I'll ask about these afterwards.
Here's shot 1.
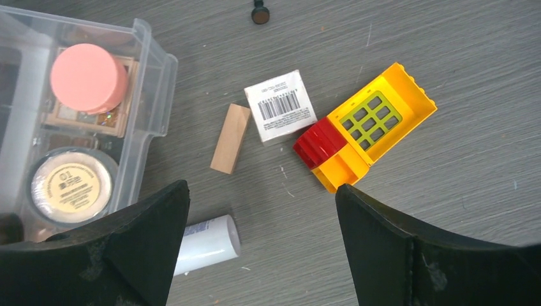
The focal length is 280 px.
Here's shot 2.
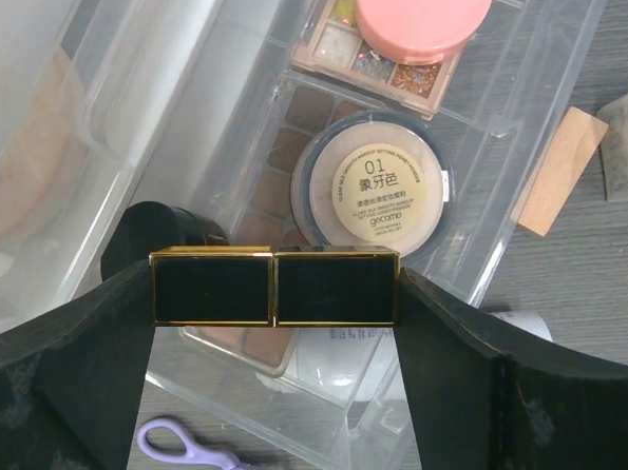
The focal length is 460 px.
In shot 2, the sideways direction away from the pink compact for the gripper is left.
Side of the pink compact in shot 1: left.
